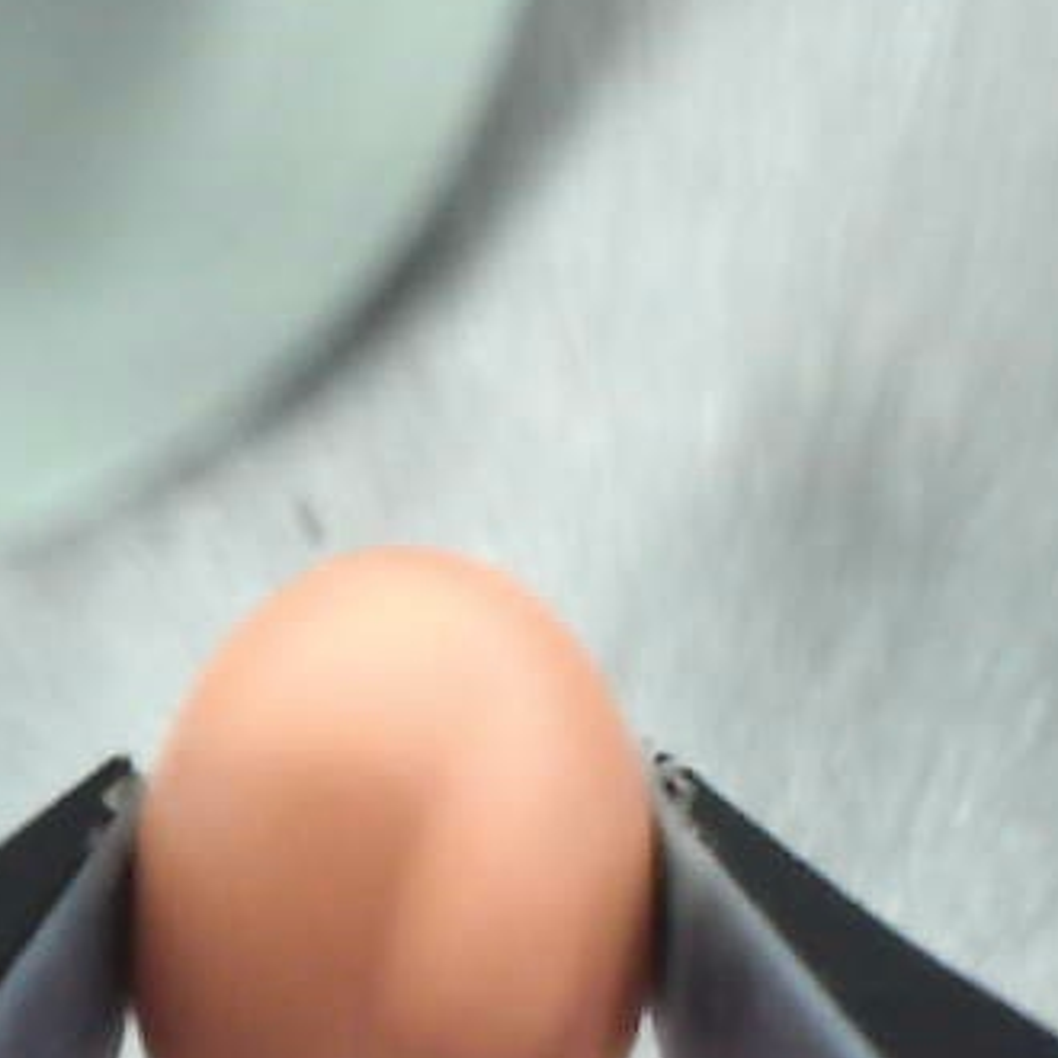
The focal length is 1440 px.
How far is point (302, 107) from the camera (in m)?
0.175
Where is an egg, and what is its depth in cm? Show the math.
Location: (395, 841)
Edge pixels: (136, 900), (652, 900)
Span in pixels = 652 - 136 = 516 px
Real span ≈ 3.9 cm
Distance = focal length · real span / span in pixels = 1440 · 3.9 / 516 = 10.9 cm
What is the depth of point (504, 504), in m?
0.242
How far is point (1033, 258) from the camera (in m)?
0.231
